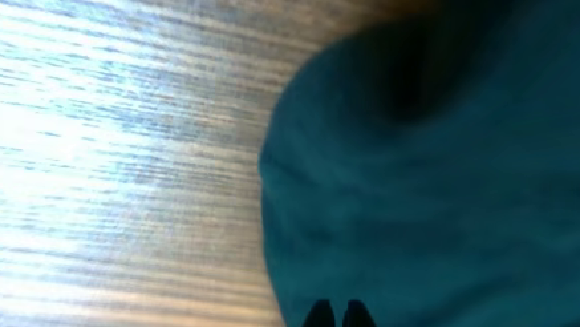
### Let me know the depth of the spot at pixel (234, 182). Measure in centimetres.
about 9.6 cm

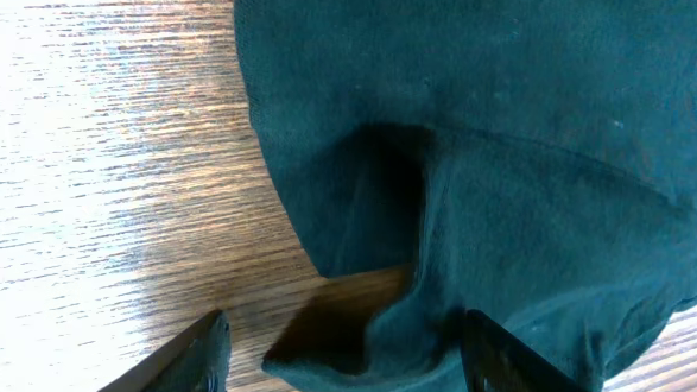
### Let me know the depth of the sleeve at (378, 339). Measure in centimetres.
about 11.0 cm

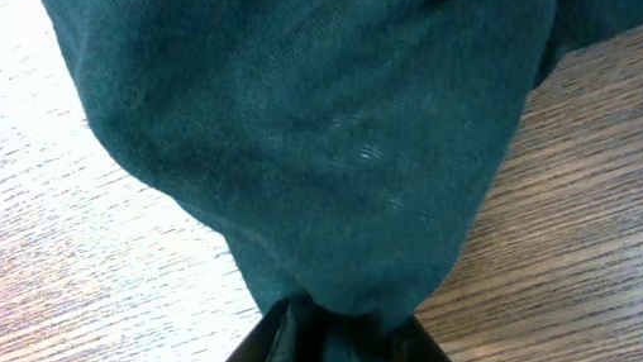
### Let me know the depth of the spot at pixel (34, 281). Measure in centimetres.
about 11.1 cm

